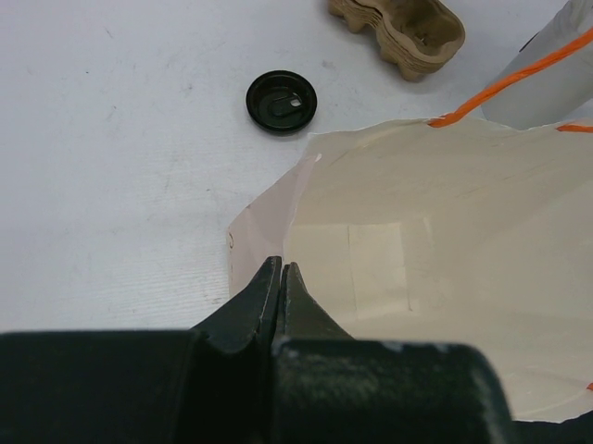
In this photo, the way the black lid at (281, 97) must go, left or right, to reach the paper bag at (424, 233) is right.
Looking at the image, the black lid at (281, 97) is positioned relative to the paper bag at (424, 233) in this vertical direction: up.
